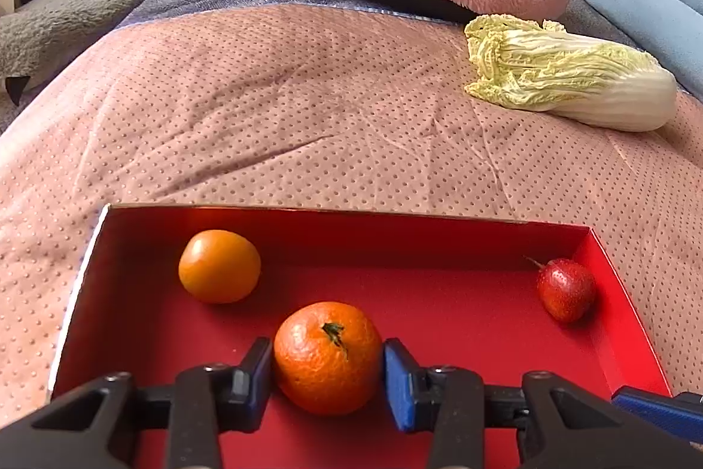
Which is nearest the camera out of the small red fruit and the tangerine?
The closer one is the tangerine.
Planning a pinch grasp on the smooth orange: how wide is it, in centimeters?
Somewhere near 3.3 cm.
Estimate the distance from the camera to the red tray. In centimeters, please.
17.9 cm from the camera.
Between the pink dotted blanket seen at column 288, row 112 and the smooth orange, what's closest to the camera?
The smooth orange sits closer.
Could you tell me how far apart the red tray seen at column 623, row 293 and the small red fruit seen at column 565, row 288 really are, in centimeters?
Somewhere around 3.1 cm.
